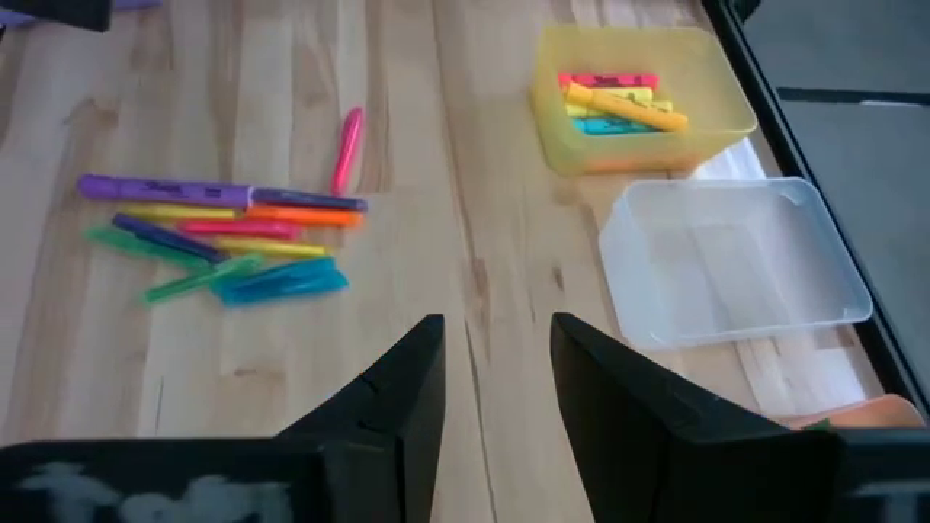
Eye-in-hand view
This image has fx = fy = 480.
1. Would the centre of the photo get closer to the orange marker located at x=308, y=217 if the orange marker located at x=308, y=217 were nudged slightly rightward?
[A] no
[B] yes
B
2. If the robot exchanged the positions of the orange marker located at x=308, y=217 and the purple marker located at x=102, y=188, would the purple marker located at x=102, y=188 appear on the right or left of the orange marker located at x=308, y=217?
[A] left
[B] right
B
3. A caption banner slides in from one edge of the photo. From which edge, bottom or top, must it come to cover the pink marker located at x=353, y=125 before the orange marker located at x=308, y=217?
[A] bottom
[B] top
B
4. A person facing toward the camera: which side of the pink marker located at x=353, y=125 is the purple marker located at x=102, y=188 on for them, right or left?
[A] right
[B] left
A
